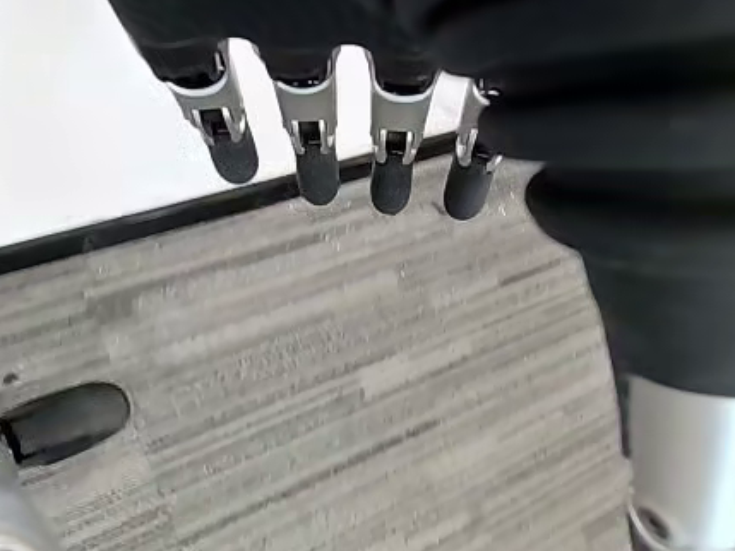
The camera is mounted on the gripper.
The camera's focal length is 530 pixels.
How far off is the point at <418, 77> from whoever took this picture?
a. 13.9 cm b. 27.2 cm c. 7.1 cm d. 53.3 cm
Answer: a. 13.9 cm
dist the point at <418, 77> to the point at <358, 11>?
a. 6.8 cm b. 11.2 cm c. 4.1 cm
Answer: a. 6.8 cm
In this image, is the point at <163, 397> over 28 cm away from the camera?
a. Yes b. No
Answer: a. Yes
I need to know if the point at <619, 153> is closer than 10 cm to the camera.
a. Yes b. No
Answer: a. Yes
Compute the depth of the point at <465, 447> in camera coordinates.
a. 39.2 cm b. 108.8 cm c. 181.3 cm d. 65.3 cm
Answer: d. 65.3 cm
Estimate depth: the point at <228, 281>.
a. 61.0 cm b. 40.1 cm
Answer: a. 61.0 cm
